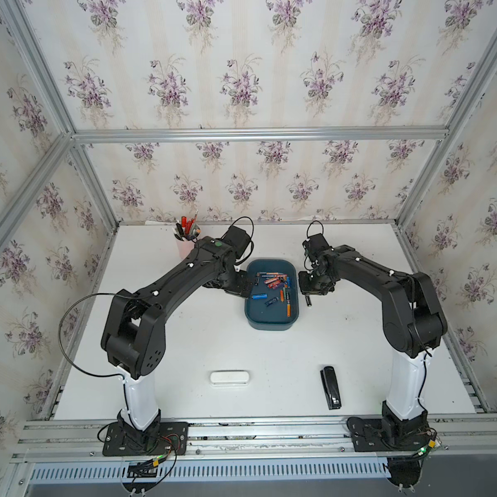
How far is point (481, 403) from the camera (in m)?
0.830
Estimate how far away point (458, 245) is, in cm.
98.4
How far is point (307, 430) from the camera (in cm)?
76.7
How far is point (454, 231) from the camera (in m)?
0.997
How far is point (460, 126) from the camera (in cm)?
93.2
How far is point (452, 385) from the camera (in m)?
0.858
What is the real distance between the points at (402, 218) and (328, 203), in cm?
31.5
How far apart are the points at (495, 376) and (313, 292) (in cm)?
53.7
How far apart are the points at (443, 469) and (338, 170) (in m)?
0.910
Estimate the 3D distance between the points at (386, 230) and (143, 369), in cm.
108.7
